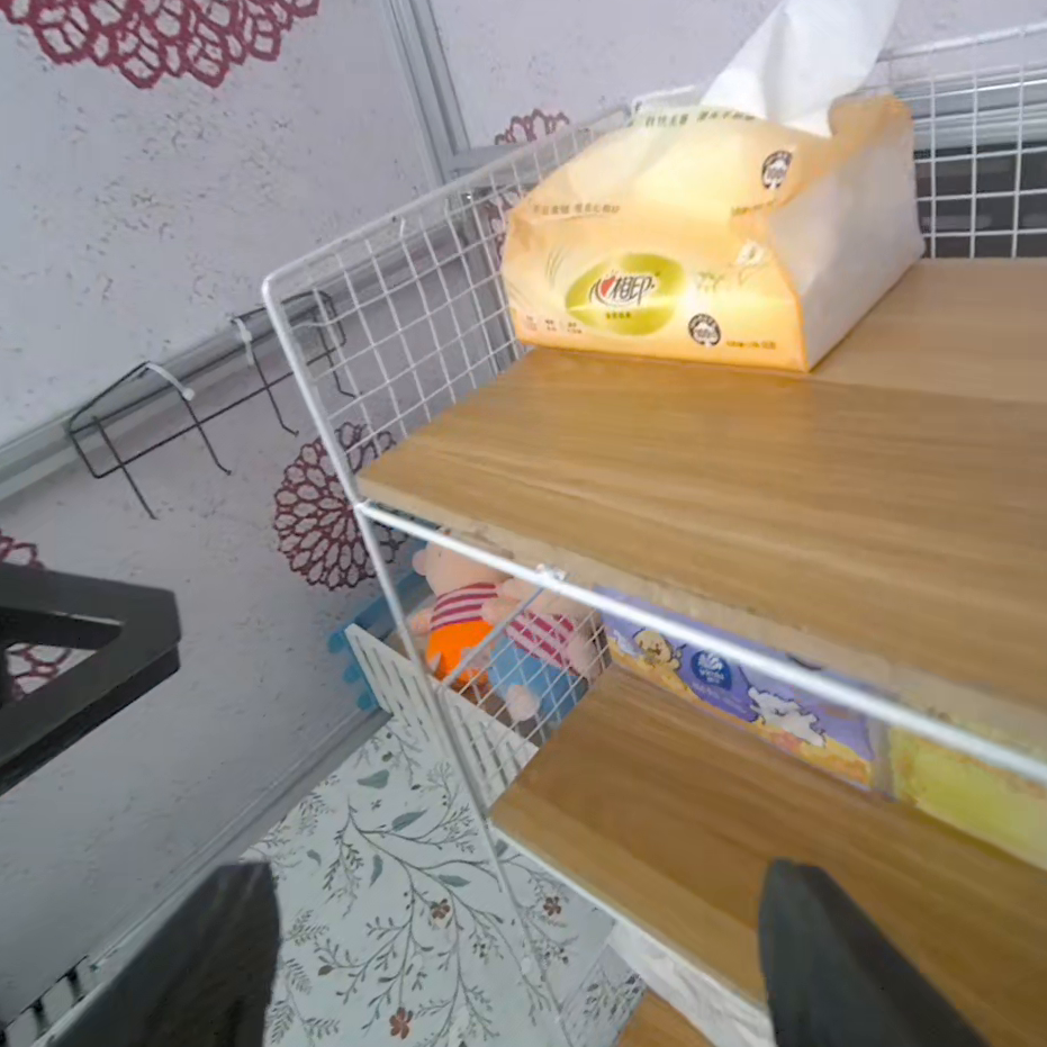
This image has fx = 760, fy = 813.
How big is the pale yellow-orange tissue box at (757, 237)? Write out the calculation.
Physical span ≈ 15.0 cm
Edge pixels: (504, 255), (919, 227)
Span in the image = sqrt((919 - 504)^2 + (255 - 227)^2) = 416 px
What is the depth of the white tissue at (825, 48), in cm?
26.0
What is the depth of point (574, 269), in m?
0.276
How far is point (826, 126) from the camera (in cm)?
24.1
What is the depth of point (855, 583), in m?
0.159
